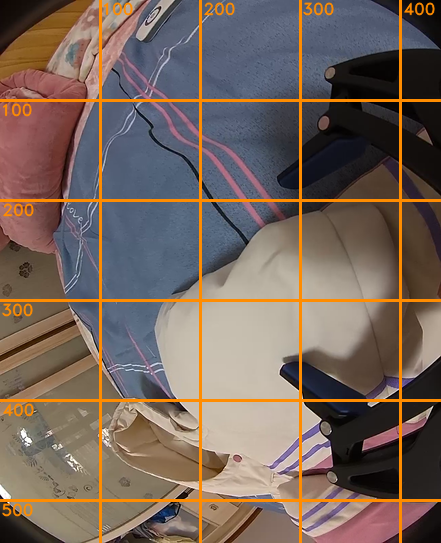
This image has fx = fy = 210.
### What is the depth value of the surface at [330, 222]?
~3.5 inches

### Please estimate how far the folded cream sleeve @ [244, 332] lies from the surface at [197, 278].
~4.0 inches

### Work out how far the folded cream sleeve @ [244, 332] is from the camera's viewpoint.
~4.6 inches

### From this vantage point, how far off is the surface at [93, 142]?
~9.7 inches

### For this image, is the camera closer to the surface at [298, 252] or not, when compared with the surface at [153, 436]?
Yes

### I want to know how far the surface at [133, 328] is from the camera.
~13.9 inches

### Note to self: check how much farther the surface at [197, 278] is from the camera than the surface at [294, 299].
~4.4 inches

